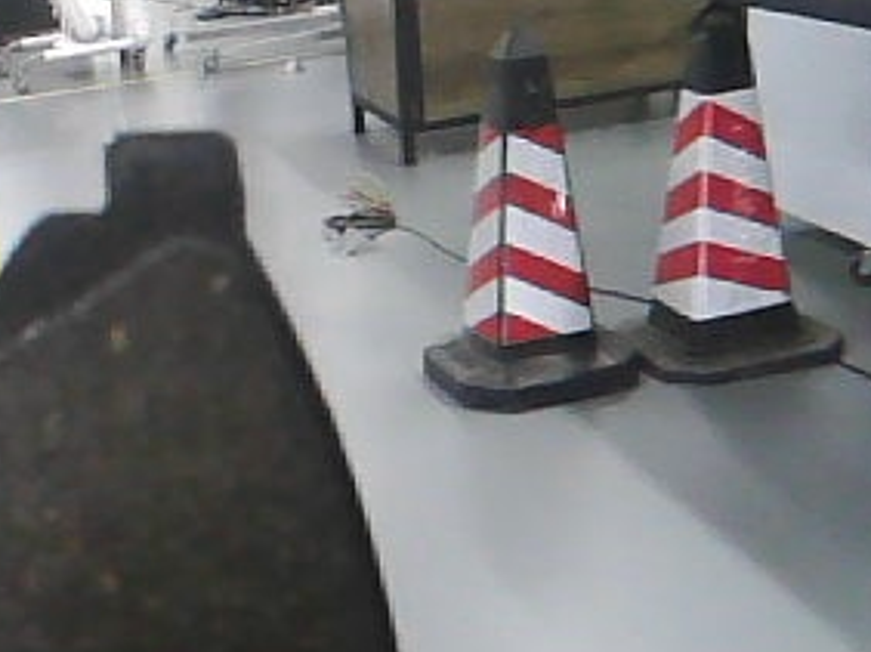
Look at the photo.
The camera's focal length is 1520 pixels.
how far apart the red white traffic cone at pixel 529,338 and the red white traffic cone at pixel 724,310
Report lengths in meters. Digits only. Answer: 0.366
